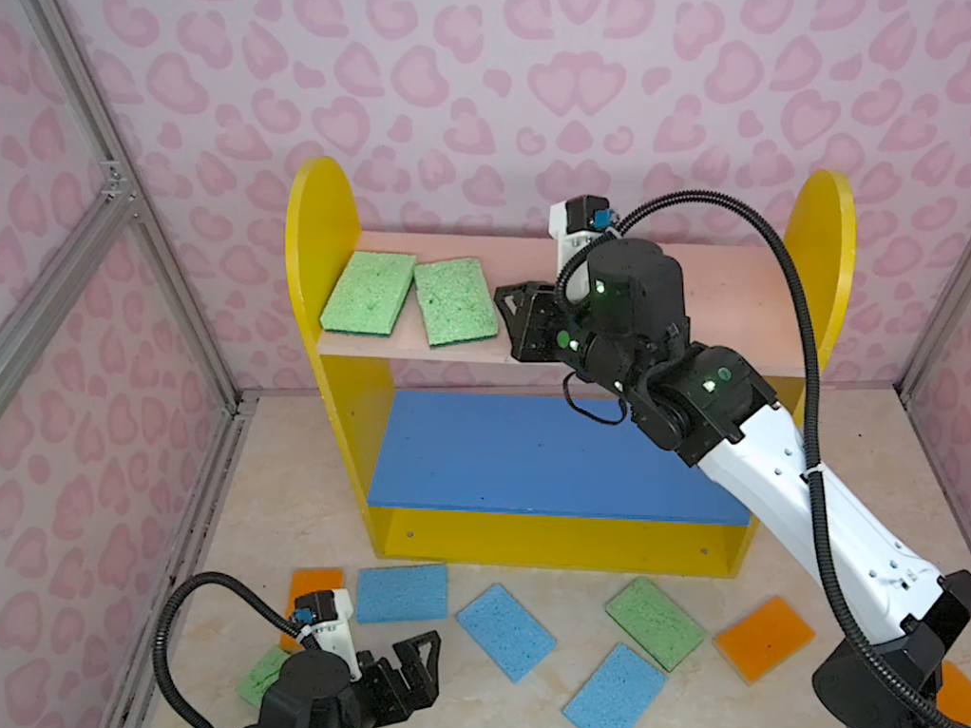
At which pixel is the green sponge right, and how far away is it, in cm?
(640, 607), 94.8 cm
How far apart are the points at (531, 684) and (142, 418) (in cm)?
67.0
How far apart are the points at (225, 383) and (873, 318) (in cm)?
108.9
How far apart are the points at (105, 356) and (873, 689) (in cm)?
96.4
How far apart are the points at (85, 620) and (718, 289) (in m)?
0.868
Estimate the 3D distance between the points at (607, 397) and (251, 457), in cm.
60.2
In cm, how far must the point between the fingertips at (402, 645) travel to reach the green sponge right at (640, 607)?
33.2
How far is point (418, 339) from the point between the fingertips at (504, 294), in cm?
9.8
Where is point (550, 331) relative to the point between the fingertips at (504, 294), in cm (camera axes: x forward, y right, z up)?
-8.8, 4.3, -5.2
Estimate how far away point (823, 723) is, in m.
0.866
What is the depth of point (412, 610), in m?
0.953
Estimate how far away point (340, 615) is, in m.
0.695
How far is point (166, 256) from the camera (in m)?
1.029
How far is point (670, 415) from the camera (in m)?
0.517
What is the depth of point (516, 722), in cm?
87.7
